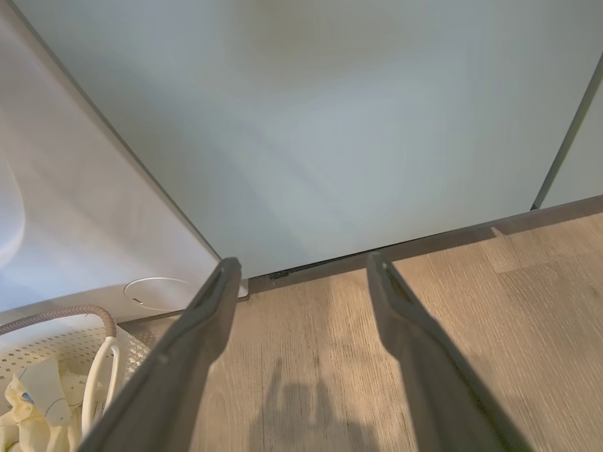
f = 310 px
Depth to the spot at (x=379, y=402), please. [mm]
approx. 387 millimetres
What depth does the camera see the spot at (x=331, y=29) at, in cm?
approx. 20.7 centimetres
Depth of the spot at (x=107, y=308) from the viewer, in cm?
approx. 47.3 centimetres
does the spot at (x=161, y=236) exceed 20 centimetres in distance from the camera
yes
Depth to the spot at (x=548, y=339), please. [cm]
approx. 38.2 centimetres
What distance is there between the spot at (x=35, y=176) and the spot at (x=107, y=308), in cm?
approx. 27.5 centimetres
